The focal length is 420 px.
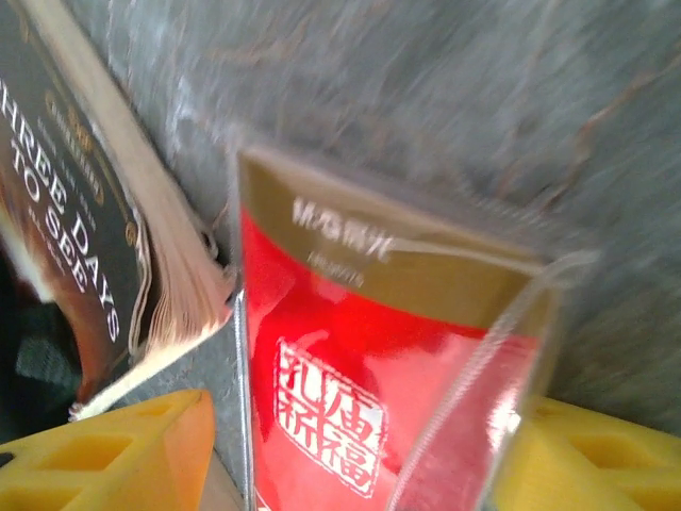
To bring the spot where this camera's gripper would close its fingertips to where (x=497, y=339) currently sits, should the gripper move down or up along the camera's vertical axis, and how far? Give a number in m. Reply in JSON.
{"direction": "up", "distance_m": 0.021}

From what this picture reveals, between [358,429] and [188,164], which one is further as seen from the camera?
[188,164]

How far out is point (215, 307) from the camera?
11.4 centimetres

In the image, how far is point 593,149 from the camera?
63mm

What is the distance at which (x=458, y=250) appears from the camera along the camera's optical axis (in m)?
0.069

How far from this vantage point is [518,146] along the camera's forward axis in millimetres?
68

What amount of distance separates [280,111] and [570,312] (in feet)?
0.237

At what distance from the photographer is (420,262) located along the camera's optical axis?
0.072 meters

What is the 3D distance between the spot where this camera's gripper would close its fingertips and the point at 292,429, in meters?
0.024

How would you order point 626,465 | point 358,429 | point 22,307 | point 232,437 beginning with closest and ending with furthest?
point 626,465
point 358,429
point 232,437
point 22,307

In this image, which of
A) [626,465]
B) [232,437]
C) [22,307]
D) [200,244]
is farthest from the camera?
[22,307]

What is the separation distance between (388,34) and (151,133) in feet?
0.273

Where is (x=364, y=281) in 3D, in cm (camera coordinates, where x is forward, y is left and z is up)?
(7.9, -0.4, -0.6)

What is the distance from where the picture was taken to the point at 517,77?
0.213 ft

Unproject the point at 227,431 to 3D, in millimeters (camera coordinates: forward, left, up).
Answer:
(166, 47, -72)

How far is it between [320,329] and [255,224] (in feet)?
0.088

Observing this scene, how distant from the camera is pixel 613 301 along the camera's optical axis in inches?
2.69

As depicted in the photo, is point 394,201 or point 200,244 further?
point 200,244

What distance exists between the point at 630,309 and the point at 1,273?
27.7 centimetres

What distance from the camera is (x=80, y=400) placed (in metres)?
0.191

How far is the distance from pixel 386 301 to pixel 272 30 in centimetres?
6.2

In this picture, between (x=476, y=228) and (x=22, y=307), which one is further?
(x=22, y=307)

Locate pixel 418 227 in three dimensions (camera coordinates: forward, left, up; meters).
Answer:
(0.071, -0.013, 0.004)

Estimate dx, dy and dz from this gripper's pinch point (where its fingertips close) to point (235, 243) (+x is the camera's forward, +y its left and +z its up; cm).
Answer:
(2.6, 3.2, 3.8)

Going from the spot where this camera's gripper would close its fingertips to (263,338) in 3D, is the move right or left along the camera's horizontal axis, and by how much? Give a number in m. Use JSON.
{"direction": "left", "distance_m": 0.021}

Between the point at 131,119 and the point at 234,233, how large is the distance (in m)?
0.047

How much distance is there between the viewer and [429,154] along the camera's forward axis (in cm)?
7.8
